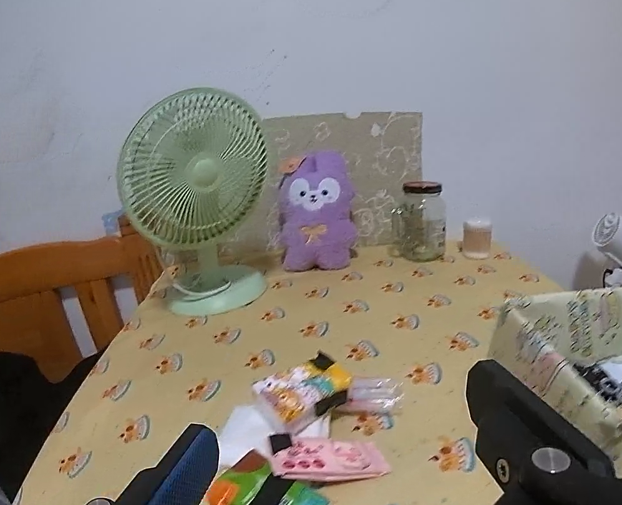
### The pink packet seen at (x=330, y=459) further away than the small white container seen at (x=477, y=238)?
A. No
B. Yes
A

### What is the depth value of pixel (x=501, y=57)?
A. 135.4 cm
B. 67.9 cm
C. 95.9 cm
B

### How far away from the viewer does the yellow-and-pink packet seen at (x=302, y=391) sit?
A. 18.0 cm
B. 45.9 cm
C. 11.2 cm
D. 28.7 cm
D

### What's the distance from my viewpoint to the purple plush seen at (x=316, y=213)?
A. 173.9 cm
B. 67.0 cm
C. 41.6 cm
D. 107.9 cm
B

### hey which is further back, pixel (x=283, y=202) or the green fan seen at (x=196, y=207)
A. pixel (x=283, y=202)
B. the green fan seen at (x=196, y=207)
A

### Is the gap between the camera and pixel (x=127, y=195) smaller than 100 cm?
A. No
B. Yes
B

